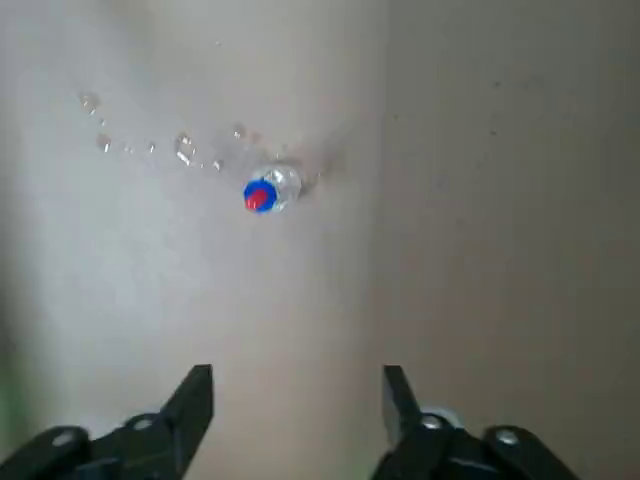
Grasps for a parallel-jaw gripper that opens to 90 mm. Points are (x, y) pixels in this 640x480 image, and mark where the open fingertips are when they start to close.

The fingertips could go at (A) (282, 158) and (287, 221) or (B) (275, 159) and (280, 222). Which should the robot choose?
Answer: B

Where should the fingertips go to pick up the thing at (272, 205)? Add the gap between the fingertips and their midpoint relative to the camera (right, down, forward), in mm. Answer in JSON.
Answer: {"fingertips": [[255, 168], [281, 215]], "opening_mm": 59, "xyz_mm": [-59, -55, 433]}

